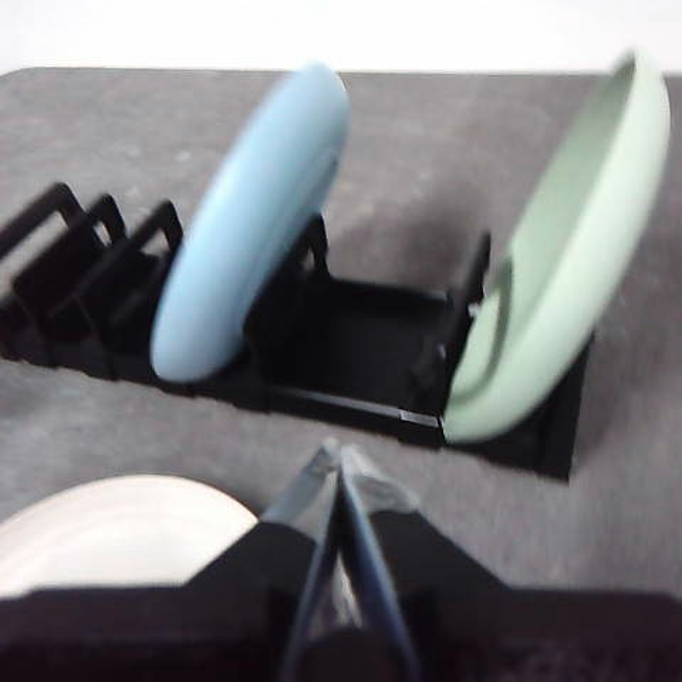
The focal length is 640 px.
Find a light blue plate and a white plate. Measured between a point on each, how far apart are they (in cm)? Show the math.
Light blue plate: at (277, 174), depth ≈ 28.2 cm
White plate: at (132, 529), depth ≈ 34.0 cm
Difference across the image ≈ 19.2 cm
Depth difference = 34.0 − 28.2 = 5.8 cm
Distance = √(difference across the image² + depth difference²) = √(19.2² + 5.8²) = 20.1 cm
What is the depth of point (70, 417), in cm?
42.2
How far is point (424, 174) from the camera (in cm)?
56.4
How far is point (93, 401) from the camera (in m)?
0.429
